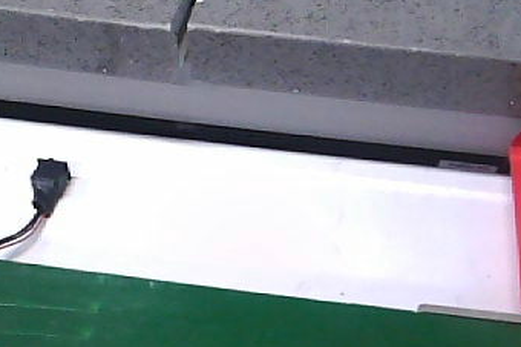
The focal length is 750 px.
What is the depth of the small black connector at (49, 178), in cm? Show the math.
Physical size ≈ 3.6 cm
Edges: (35, 208), (59, 161)
Size in the image = √((59 - 35)² + (208 - 161)²) = 53 px
Depth = focal length · physical size / size in the image = 750 · 3.6 / 53 = 50.9 cm
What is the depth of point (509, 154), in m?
0.486
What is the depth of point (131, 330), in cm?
35.1
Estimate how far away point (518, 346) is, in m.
0.346
